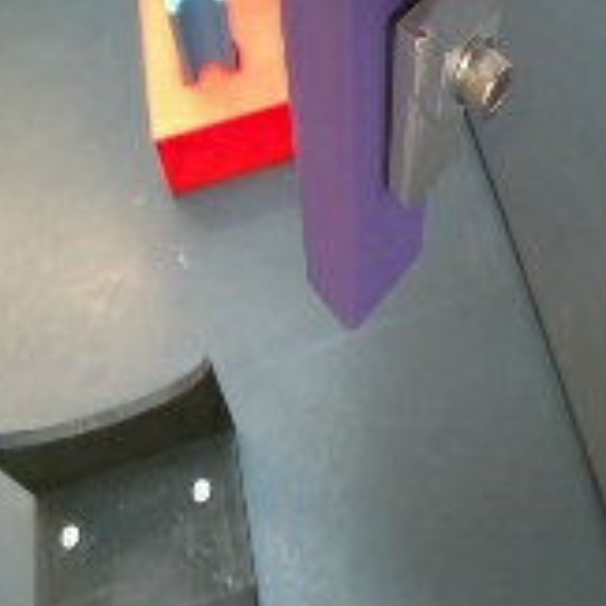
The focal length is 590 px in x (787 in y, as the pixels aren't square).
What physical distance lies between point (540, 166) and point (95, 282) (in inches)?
12.52

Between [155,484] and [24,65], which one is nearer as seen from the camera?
[155,484]

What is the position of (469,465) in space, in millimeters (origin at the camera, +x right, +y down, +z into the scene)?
(102, 75, 357)

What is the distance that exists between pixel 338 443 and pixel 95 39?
345mm

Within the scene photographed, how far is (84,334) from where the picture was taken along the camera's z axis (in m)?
0.411

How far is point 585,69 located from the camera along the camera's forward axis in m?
0.366

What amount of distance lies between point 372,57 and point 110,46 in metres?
0.451

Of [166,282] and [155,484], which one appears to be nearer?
[155,484]

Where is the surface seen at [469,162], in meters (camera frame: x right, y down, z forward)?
(0.128, -0.081, 0.436)

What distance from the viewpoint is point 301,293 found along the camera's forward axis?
40.8cm

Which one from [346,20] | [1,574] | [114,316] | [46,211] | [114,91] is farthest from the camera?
[114,91]

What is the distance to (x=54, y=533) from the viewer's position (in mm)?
356

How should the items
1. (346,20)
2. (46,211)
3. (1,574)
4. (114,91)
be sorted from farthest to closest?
1. (114,91)
2. (46,211)
3. (1,574)
4. (346,20)

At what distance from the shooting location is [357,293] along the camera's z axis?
0.165 metres

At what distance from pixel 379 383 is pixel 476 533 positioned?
0.089 meters

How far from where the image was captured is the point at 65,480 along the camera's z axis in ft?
1.174

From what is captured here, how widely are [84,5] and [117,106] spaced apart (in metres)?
0.106

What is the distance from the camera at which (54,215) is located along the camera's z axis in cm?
44.8

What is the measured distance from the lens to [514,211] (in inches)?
15.85

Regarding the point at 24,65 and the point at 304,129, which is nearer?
the point at 304,129

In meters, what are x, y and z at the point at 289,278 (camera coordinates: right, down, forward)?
(-0.008, -0.013, 0.413)

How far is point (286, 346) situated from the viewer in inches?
15.56

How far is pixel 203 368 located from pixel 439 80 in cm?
22.5
